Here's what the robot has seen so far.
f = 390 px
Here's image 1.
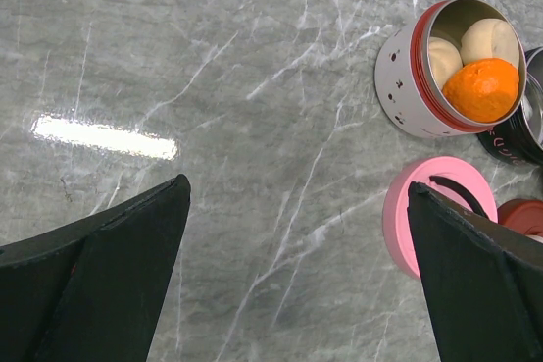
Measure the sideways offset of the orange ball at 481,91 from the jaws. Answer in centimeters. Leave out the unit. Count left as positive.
-13.5
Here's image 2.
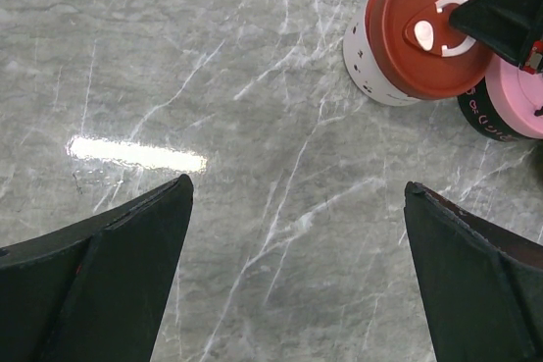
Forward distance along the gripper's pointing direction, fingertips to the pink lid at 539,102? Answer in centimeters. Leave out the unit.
18.7
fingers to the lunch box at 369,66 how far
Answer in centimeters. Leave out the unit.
22.1
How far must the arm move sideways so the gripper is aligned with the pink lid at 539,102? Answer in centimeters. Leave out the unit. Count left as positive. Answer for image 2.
-22.4
